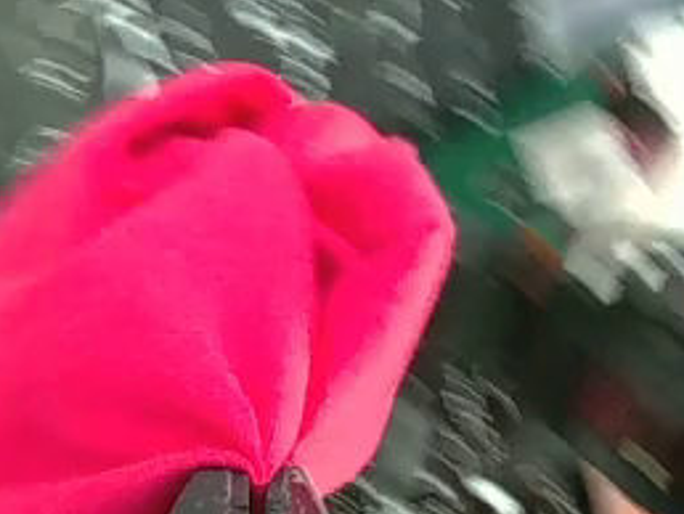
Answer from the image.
Compute the depth of the pink cloth near 88,388 in camera coordinates. In cm, please. Number only. (Use unknown if it's out of view.)
15.2
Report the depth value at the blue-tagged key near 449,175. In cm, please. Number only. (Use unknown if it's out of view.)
unknown
Depth to the spot at 208,486, please. In cm, please. Number only.
12.4
